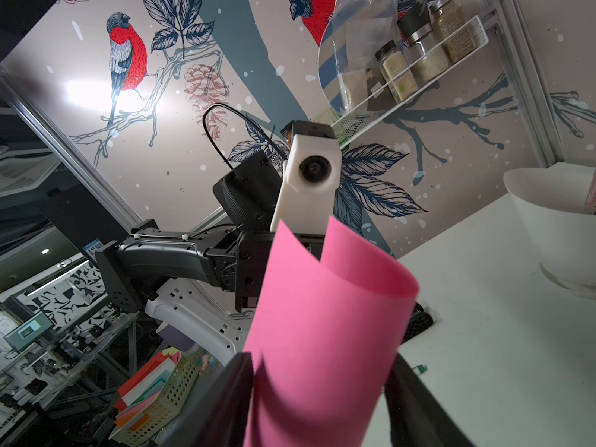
Determine the axial distance between the fingertips and the white bowl located at column 595, row 250. Answer in cm. Number only. 19.4
Tell me the sideways offset of the white bowl located at column 595, row 250 relative to the end effector. Answer in cm. Number only. Positive means right. 33.4
